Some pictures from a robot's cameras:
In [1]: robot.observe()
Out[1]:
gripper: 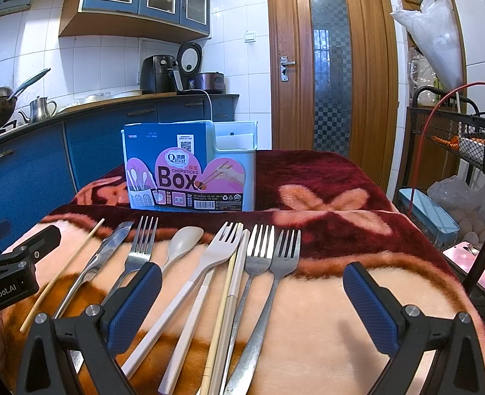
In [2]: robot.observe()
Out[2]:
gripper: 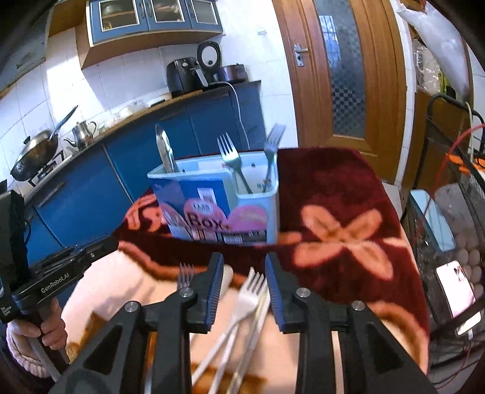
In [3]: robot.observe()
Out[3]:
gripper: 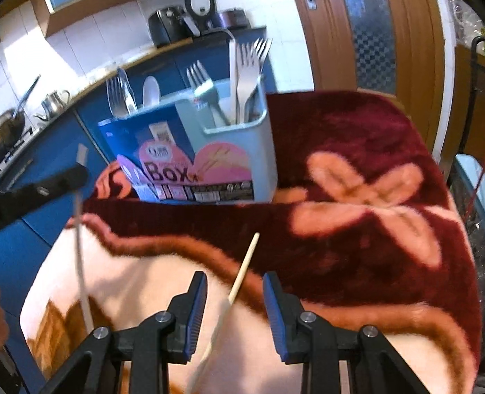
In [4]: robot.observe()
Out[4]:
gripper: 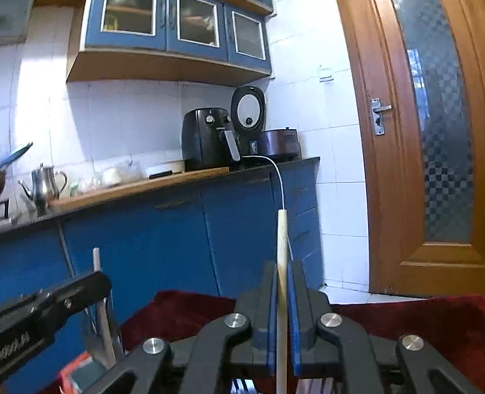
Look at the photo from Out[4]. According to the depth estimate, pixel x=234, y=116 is 138.0cm from the camera.
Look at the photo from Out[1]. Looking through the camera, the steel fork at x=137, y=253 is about 19.5cm away.
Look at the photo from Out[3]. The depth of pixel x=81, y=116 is 52.9cm.
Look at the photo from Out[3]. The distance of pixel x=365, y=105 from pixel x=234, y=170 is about 28.2cm.
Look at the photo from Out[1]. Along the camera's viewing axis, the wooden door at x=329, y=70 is 116.2cm out.
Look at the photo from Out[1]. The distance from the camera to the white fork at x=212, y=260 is 17.5cm.
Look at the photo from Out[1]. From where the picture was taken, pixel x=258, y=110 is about 150.1cm away.
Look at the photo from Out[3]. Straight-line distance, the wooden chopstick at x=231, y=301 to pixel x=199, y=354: 4.6cm.
